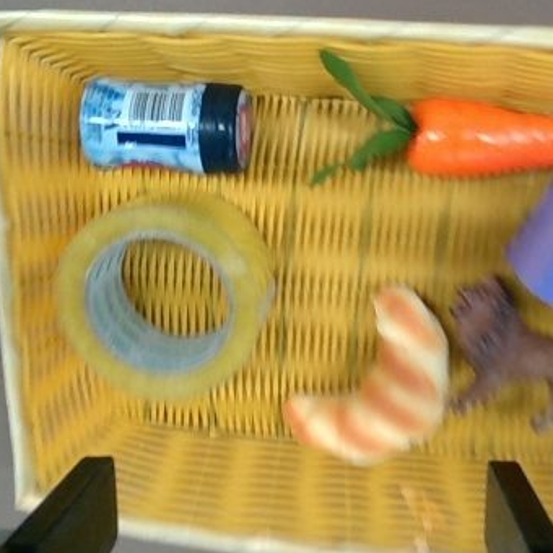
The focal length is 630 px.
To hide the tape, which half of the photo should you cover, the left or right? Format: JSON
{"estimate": "left"}
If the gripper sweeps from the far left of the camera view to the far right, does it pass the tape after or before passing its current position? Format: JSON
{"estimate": "before"}
